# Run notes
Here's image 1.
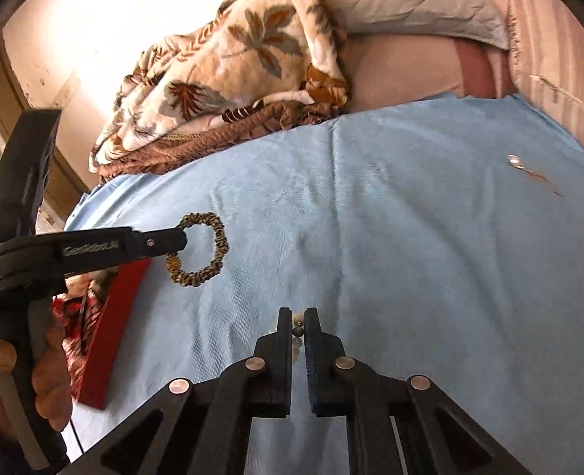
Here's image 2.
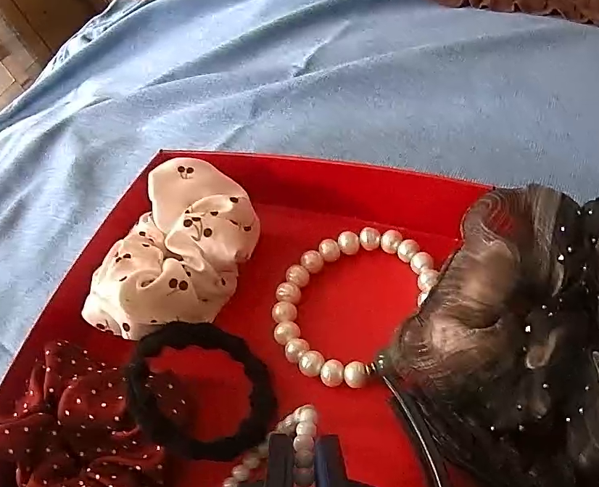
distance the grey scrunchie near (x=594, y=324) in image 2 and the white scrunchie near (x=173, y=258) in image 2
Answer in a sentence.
Measured in 3D, the distance from the grey scrunchie near (x=594, y=324) in image 2 to the white scrunchie near (x=173, y=258) in image 2 is 14.8 cm.
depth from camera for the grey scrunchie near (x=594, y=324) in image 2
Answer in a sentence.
The grey scrunchie near (x=594, y=324) in image 2 is at a depth of 9.5 cm.
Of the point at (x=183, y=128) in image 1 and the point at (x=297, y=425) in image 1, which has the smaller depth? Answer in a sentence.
Of the two, the point at (x=183, y=128) in image 1 and the point at (x=297, y=425) in image 1, the one nearest the camera is the point at (x=297, y=425) in image 1.
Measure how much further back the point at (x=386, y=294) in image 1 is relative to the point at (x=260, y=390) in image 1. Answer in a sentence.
With the point at (x=260, y=390) in image 1 set to zero depth, the point at (x=386, y=294) in image 1 sits at 10.2 cm.
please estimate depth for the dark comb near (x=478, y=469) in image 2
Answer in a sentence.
The depth of the dark comb near (x=478, y=469) in image 2 is 9.6 cm.
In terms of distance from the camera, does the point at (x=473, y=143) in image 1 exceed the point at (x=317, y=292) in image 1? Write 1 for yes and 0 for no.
1
